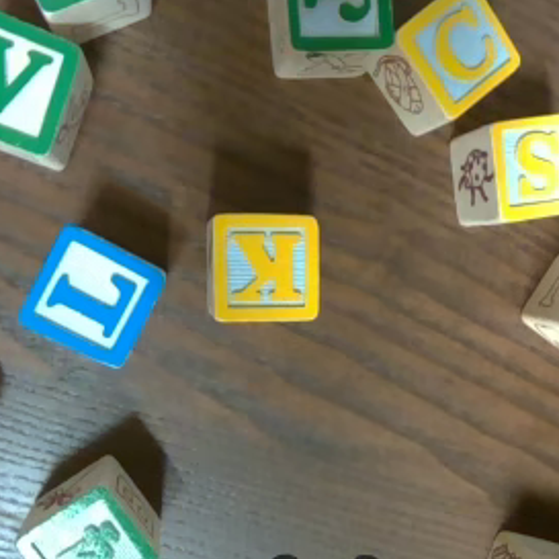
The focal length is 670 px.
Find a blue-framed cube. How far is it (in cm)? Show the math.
Location: (97, 289)
Endpoints: (40, 271), (145, 323)
Apparent size = √((145 - 40)² + (323 - 271)²) = 117 px
True size ≈ 3.0 cm
Depth = focal length · true size / apparent size = 670 · 3.0 / 117 = 17.2 cm
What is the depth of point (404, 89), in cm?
20.4
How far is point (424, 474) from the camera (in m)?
0.242
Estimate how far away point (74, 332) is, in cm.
17.9
